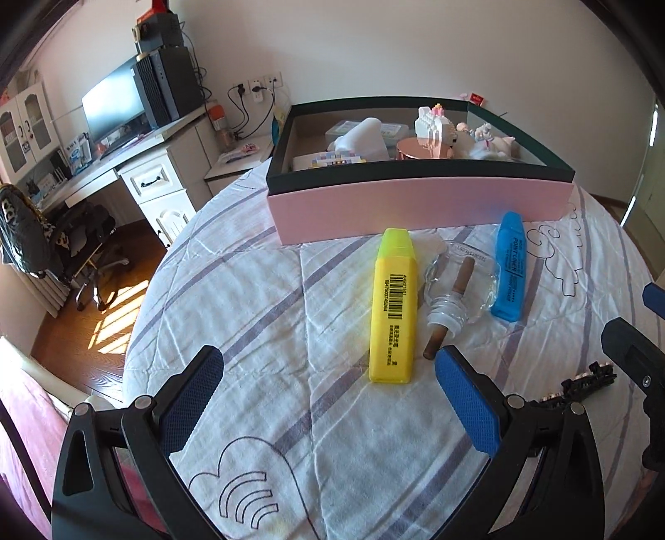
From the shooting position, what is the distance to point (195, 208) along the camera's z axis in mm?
947

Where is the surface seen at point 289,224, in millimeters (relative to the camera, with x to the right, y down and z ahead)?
(-27, -35, 182)

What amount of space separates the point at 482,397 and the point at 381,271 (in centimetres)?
9.5

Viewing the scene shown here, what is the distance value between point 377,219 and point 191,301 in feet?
0.480

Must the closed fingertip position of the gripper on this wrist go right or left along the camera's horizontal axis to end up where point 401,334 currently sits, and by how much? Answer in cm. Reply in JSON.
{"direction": "right", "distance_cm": 3.8}

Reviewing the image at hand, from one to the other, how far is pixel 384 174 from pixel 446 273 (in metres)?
0.076

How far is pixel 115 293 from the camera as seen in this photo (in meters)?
1.232

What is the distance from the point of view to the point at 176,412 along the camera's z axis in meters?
0.064

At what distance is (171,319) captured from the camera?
154 mm

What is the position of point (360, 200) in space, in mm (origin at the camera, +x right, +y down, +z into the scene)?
(23, -50, 169)

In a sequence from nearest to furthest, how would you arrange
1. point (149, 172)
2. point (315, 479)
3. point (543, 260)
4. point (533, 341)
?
point (315, 479), point (533, 341), point (543, 260), point (149, 172)

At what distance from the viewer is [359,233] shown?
0.190m

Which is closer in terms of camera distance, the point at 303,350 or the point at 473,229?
the point at 303,350

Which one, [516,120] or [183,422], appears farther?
[516,120]

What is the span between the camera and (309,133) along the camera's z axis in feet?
1.078

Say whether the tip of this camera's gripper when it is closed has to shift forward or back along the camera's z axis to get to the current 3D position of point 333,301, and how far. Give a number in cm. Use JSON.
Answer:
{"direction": "forward", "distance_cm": 2.2}

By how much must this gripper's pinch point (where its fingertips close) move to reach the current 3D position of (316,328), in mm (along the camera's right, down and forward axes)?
(-6, -4, 11)

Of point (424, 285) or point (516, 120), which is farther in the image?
point (516, 120)

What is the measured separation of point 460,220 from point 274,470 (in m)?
0.208

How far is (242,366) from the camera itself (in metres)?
0.129

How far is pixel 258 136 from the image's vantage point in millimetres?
1163

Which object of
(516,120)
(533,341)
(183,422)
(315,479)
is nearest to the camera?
(183,422)

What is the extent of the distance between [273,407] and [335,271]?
0.093 meters

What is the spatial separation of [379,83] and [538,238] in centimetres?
124.2

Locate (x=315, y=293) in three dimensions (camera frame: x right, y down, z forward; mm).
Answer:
(-7, 12, 158)

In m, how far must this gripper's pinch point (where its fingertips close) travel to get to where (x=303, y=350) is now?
0.015

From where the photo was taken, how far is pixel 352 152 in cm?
19.3
